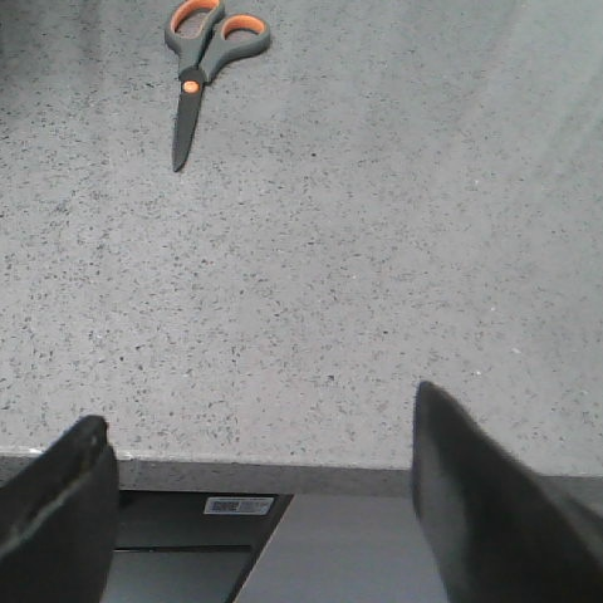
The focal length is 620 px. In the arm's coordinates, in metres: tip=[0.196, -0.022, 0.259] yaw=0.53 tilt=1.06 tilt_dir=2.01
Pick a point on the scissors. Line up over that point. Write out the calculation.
Scissors: pixel (207, 50)
Going straight down, the gripper lands: below the image
Error right in the image ≈ -0.019 m
Error up in the image ≈ 0.379 m
Image right, in the arm's axes = (cos(yaw), sin(yaw)) = (cos(0.53), sin(0.53)) = (0.863, 0.506)
Image up, in the arm's axes = (-sin(yaw), cos(yaw)) = (-0.506, 0.863)
Move = error right * image right + error up * image up = -0.019 * (0.863, 0.506) + 0.379 * (-0.506, 0.863) = (-0.208, 0.317) m
New position = tip + move = (0.196, -0.022) + (-0.208, 0.317) = (-0.012, 0.295) m
Distance to move = sqrt((-0.208)^2 + 0.317^2) = 0.379 m
Lined up before moving (within 0.02 m)? 0.379 >= 0.02, so no
